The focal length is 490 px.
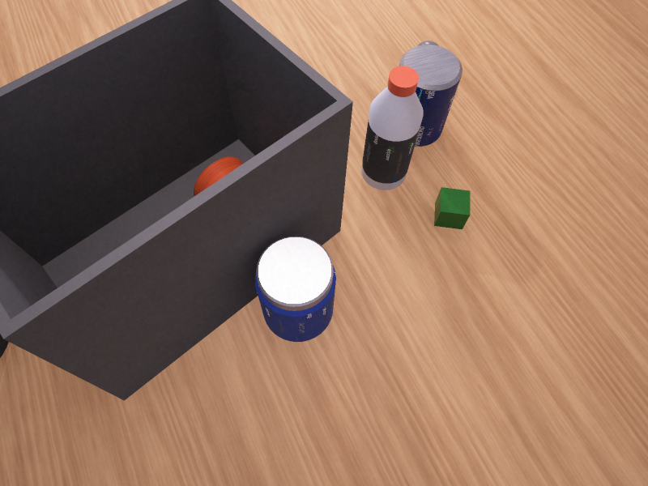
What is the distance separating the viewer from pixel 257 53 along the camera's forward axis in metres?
0.462

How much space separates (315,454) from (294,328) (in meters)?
0.125

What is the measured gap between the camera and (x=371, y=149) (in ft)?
1.878

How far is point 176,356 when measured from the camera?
1.702ft

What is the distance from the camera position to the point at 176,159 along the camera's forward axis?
599 millimetres

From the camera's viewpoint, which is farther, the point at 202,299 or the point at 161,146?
the point at 161,146

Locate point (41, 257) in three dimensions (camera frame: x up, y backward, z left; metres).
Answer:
(-0.016, -0.556, 0.319)

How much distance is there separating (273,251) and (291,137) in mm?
121

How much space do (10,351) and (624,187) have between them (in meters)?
0.753

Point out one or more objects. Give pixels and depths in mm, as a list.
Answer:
- bottle (392, 130): 526 mm
- block (452, 208): 575 mm
- jar (296, 287): 446 mm

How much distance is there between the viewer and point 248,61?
489 mm

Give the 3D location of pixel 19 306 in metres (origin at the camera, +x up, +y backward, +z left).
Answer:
(-0.046, -0.353, 0.219)

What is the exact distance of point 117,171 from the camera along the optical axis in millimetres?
545

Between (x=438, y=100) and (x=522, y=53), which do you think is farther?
(x=522, y=53)

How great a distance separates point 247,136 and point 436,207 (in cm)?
25.3

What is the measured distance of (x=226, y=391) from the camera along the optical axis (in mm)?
509

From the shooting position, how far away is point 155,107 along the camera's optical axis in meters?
0.519

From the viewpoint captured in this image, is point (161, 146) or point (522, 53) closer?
point (161, 146)
